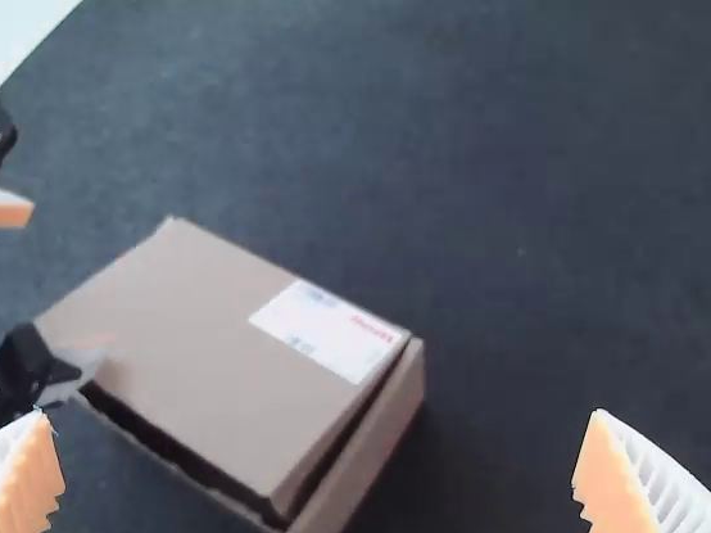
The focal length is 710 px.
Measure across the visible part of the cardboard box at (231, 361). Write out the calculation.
True size: about 20.4 cm
Edges: (97, 275), (384, 461)
Size in the image = sqrt((384 - 97)^2 + (461 - 275)^2) = 342 px
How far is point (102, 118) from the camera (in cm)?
61.4
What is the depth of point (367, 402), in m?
0.372
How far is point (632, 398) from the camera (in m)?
0.422
